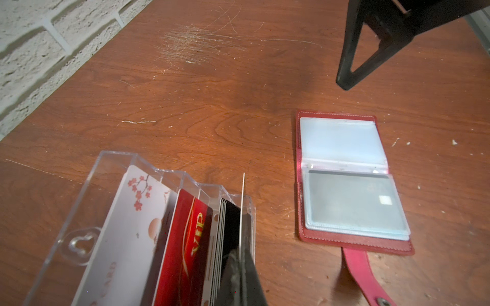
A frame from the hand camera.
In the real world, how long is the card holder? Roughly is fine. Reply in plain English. 157 mm, roughly.
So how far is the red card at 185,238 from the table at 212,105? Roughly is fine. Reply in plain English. Looks like 191 mm.
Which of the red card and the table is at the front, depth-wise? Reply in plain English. The red card, I think.
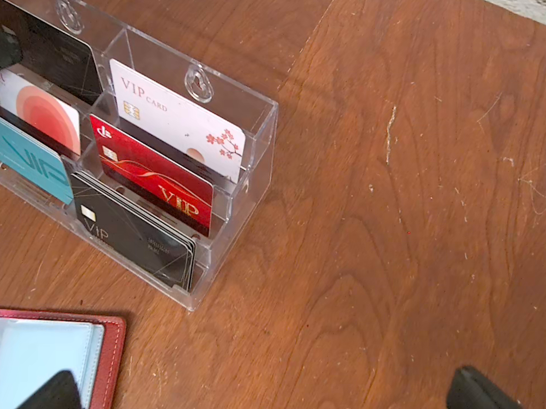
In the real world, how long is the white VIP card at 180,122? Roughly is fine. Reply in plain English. 84 mm, roughly.
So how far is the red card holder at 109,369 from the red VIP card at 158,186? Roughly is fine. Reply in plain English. Looks like 108 mm.
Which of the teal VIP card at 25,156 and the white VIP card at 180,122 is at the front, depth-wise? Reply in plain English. The white VIP card, I think.
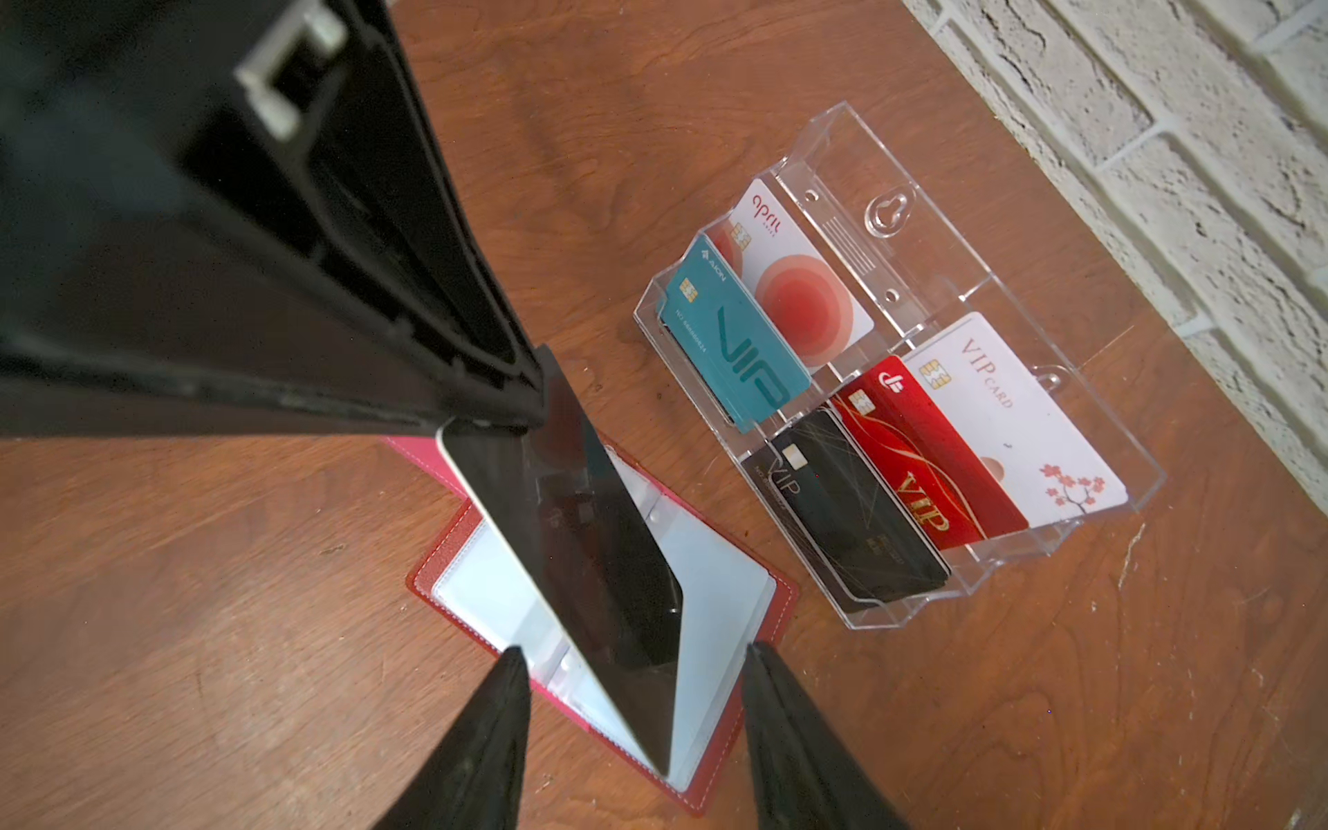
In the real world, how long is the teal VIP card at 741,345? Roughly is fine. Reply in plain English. 87 mm, roughly.
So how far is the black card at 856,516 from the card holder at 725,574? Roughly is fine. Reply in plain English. Looks like 67 mm.
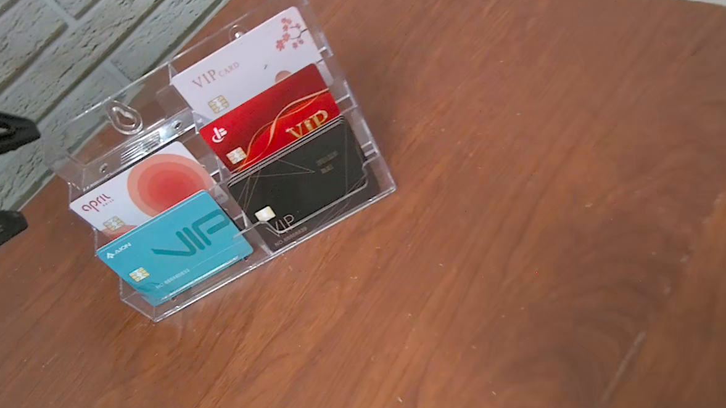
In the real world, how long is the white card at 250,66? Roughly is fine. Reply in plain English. 88 mm, roughly.
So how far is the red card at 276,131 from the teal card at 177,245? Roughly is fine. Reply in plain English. Looks like 96 mm.
